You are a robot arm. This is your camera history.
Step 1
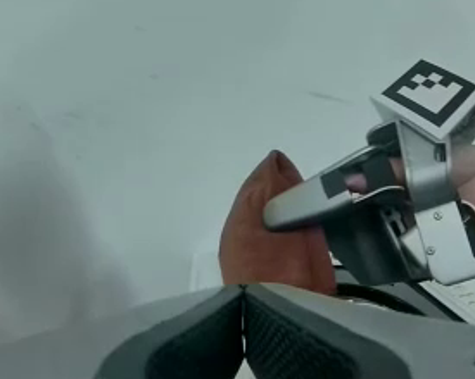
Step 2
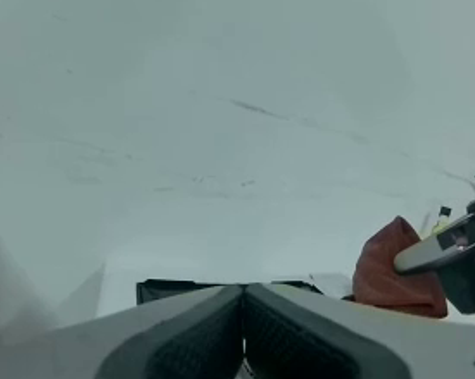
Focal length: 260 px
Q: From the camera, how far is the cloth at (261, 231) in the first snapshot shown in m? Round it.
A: 0.21
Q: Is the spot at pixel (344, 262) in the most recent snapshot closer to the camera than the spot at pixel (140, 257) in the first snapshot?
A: no
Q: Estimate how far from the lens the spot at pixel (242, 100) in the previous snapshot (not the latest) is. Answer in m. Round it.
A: 0.42
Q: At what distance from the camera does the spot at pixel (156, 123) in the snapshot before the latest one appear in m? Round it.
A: 0.41
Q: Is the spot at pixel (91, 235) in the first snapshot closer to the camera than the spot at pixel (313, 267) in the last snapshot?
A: yes
